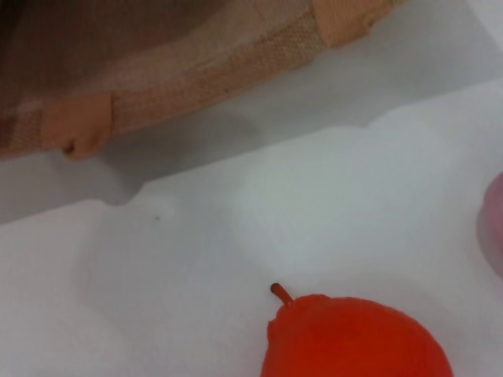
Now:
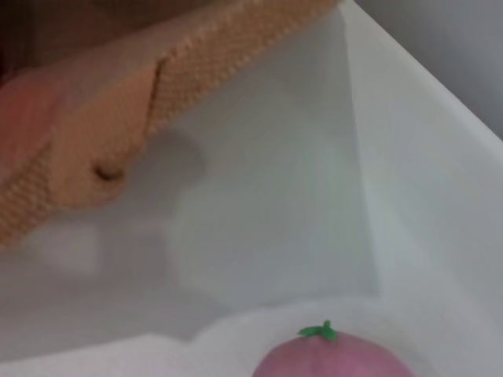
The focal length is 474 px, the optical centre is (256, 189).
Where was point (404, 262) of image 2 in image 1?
out of view
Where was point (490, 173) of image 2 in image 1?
out of view
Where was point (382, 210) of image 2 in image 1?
out of view
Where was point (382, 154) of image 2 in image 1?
out of view
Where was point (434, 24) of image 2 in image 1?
out of view
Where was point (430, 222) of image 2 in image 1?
out of view
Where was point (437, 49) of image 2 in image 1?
out of view
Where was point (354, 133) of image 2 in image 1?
out of view
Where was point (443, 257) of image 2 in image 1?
out of view
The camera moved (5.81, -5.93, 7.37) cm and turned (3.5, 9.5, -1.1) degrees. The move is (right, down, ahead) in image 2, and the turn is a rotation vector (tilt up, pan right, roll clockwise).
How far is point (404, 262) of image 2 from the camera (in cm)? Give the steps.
In image 1: out of view, so can't triangulate
Depth ≈ 26.7 cm
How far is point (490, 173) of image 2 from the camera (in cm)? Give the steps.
In image 1: out of view, so can't triangulate
Depth ≈ 30.1 cm
